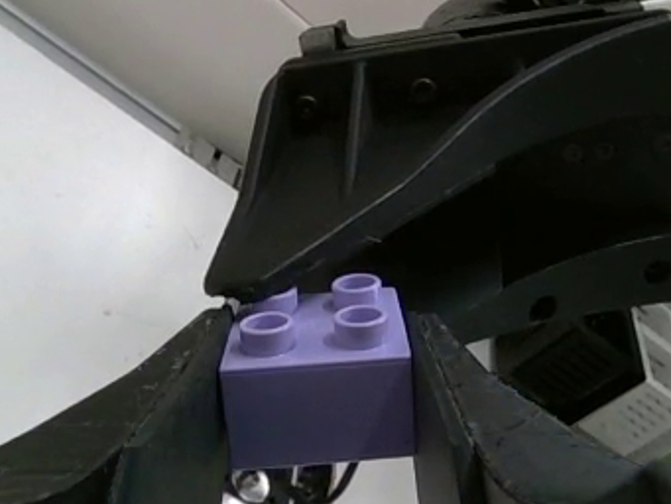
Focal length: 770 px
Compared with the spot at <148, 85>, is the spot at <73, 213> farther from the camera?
no
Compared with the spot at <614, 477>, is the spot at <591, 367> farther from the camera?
yes
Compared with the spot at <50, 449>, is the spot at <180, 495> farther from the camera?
yes
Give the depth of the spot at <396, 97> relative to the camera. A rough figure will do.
Looks like 19 cm.
